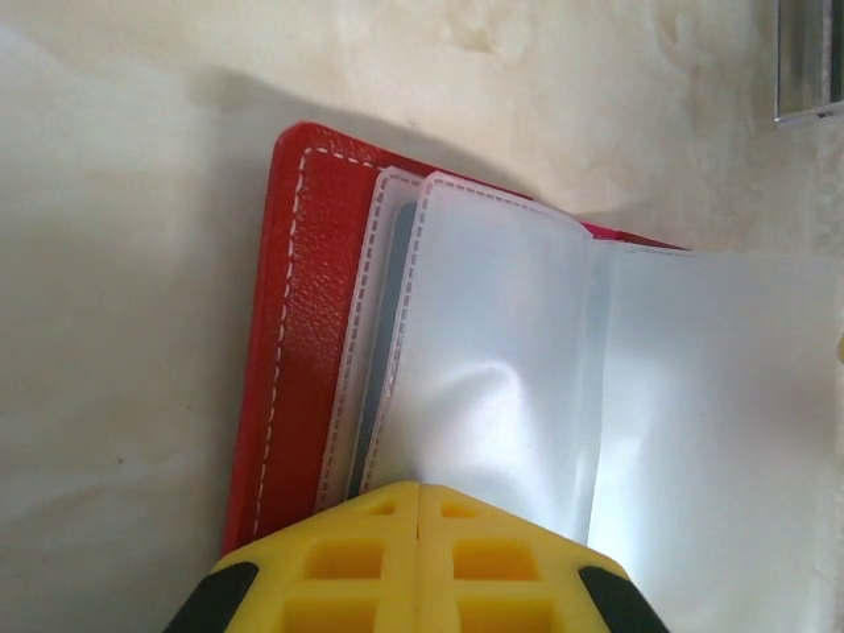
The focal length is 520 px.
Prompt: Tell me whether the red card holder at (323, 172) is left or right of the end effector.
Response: left

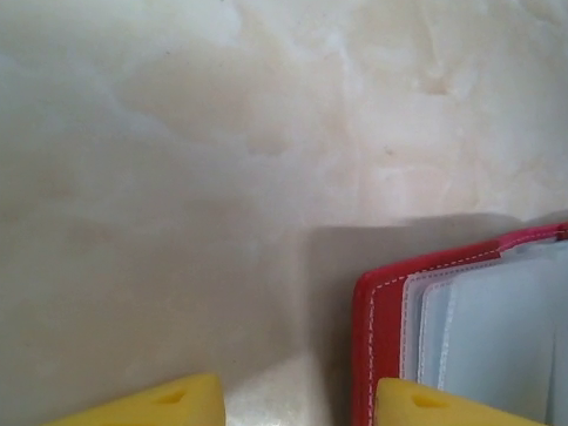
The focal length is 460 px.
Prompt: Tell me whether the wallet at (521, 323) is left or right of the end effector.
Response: right

